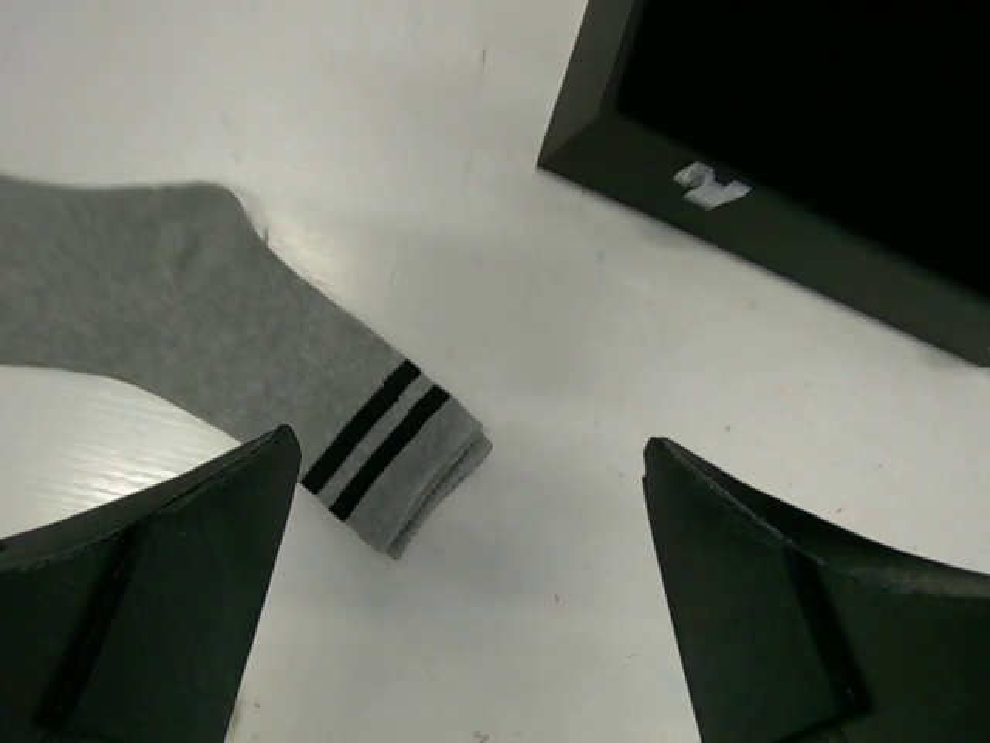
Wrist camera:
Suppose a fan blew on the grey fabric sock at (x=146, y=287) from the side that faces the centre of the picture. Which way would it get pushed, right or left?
left
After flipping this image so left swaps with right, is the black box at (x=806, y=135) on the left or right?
left
